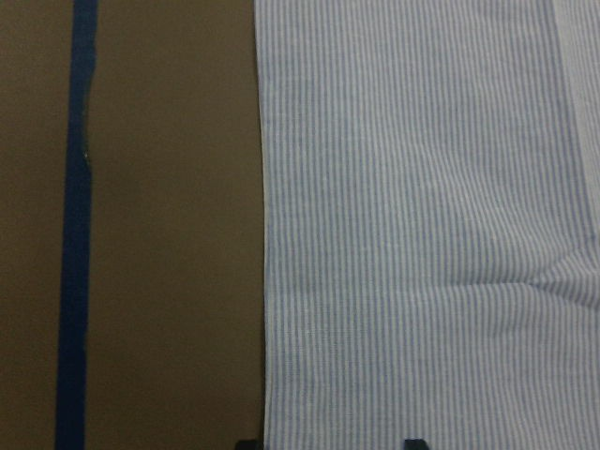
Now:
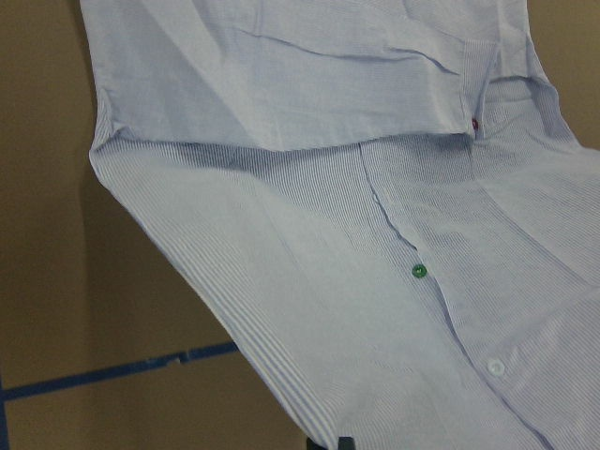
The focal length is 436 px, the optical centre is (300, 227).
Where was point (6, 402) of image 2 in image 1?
out of view
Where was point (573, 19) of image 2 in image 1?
out of view
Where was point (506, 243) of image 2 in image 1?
out of view
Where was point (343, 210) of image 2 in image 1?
out of view
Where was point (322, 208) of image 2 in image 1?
out of view
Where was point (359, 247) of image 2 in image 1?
out of view
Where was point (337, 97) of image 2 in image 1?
out of view
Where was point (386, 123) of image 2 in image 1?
out of view
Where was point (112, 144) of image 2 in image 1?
out of view
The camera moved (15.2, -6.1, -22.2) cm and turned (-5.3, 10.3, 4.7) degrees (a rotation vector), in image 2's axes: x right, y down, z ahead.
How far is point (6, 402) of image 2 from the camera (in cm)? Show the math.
Same point in image 1: out of view, so can't triangulate
Depth by eye ≈ 32.3 cm
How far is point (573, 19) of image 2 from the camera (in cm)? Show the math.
Same point in image 1: out of view, so can't triangulate
Depth by eye ≈ 55.4 cm
